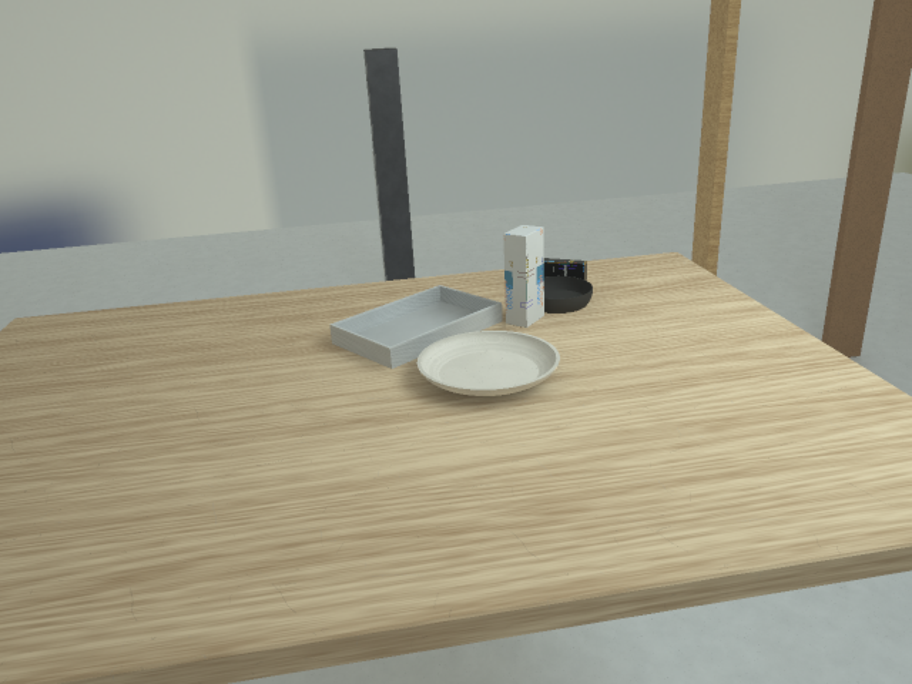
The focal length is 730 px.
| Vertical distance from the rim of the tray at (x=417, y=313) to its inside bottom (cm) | 2.6 cm |
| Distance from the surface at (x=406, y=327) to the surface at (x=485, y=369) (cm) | 19.7 cm |
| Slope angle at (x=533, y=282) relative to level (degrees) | 90 deg |
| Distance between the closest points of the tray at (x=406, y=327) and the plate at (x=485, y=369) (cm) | 2.1 cm |
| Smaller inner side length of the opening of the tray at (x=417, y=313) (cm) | 12.8 cm |
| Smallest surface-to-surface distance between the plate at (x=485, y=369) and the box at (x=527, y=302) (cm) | 7.3 cm |
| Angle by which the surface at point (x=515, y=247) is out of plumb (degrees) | 0 deg |
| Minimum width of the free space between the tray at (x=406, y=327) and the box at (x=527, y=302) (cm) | 1.1 cm |
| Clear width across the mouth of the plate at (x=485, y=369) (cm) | 17.0 cm |
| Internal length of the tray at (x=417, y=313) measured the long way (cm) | 20.8 cm |
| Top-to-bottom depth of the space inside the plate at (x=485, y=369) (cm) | 1.9 cm |
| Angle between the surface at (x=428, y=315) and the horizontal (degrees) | 1 deg |
